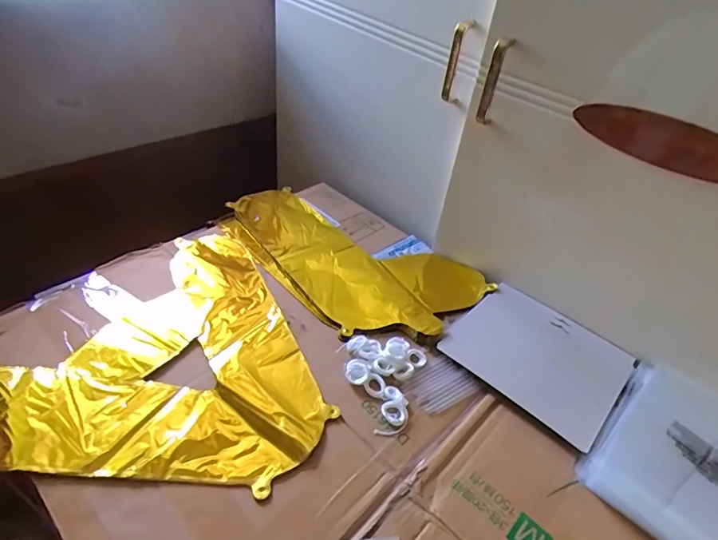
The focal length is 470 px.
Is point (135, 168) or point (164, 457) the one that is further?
point (135, 168)

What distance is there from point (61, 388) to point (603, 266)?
2.289 feet

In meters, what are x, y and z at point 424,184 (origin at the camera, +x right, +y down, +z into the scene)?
(0.248, -0.327, 1.776)

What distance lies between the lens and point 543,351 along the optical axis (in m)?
0.601

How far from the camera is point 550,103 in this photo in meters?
0.607

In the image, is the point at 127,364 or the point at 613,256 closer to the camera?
the point at 127,364

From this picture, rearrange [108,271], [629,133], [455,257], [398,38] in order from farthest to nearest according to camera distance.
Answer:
[398,38] > [455,257] > [108,271] > [629,133]

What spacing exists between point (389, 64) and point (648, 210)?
1.067 m

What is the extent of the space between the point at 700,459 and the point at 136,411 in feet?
1.953

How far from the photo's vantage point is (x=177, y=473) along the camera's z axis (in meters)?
0.439

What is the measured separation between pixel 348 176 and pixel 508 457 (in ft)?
4.105

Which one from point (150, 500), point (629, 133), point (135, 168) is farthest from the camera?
point (135, 168)

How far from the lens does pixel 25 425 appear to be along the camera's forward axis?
45.4 centimetres

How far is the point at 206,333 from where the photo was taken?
1.856ft

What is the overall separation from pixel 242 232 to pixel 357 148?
2.959 feet

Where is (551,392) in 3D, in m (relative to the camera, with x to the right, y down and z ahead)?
(0.229, 0.146, 0.555)

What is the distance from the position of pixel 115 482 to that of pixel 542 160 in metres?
0.640

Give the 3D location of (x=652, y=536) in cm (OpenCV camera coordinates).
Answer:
(28.2, 25.6, 44.8)

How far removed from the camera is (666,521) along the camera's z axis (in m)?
0.455

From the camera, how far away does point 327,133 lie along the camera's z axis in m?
1.445

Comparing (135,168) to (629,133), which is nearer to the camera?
(629,133)

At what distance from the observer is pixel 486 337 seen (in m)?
0.607

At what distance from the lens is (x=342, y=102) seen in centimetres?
142.2
